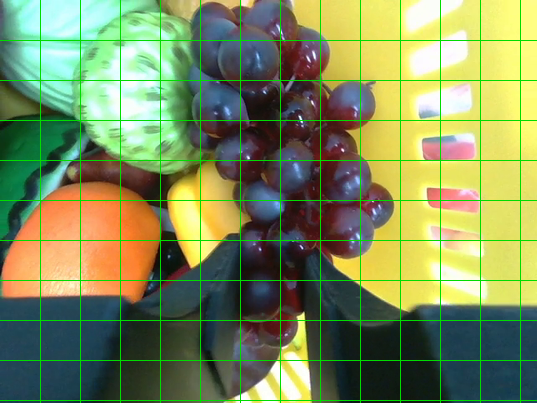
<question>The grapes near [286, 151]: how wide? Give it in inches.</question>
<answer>about 0.7 inches</answer>
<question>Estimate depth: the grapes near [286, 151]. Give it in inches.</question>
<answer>about 4.4 inches</answer>
